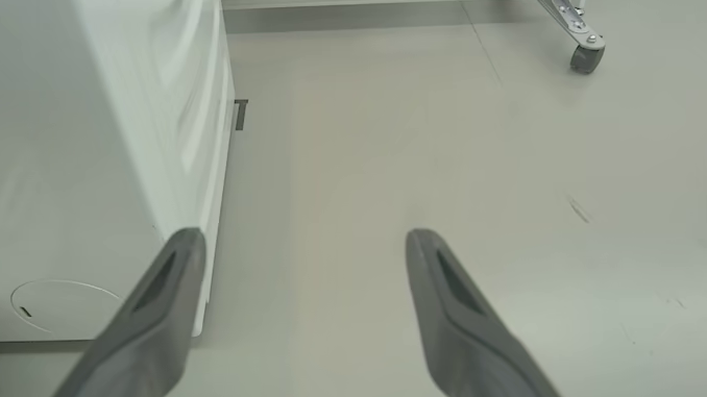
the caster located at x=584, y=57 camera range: 96.7 cm.
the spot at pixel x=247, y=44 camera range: 111.4 cm.
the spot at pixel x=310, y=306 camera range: 60.1 cm.
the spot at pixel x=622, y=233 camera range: 70.3 cm.
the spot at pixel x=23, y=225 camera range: 36.2 cm.
